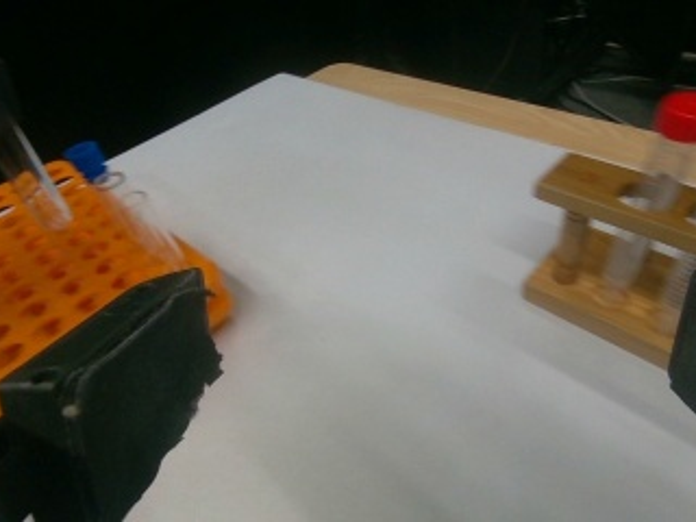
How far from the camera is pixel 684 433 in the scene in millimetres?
204

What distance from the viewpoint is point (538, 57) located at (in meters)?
1.49

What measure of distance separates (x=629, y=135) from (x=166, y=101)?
103.3cm

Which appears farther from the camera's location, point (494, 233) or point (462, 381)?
point (494, 233)

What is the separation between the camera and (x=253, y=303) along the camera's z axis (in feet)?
1.05

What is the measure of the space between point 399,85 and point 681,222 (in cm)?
45.1

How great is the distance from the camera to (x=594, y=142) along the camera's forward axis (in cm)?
42.1

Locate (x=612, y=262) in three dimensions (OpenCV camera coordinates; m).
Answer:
(0.135, 0.001, 0.230)

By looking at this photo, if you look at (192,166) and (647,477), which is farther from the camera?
(192,166)

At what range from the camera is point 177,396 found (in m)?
0.07

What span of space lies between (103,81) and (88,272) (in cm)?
87.8

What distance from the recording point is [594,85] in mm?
1749

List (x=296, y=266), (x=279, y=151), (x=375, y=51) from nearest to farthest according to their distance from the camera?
(x=296, y=266) < (x=279, y=151) < (x=375, y=51)

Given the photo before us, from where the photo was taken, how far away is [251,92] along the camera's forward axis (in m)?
0.59

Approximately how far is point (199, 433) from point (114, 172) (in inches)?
5.91

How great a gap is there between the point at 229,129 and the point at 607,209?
42.3cm

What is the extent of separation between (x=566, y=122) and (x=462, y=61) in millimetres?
1186

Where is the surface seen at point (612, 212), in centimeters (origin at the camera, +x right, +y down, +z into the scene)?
(11.8, -2.2, 20.0)

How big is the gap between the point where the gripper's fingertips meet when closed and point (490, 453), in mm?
143

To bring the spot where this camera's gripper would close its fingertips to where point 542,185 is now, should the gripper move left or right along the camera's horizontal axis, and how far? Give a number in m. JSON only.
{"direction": "right", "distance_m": 0.075}

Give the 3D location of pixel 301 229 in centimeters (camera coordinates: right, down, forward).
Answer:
(-3.5, -2.4, 37.1)

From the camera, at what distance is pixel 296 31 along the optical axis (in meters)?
1.42

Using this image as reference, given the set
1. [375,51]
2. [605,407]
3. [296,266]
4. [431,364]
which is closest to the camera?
[605,407]

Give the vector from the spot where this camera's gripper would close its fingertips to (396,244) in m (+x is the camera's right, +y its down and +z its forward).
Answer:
(0.016, -0.018, 0.226)

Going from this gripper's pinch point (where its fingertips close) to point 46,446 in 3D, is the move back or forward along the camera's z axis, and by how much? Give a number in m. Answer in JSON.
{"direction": "back", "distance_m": 0.056}

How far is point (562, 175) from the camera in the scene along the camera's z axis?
8.75 inches

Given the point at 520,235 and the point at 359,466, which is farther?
the point at 520,235
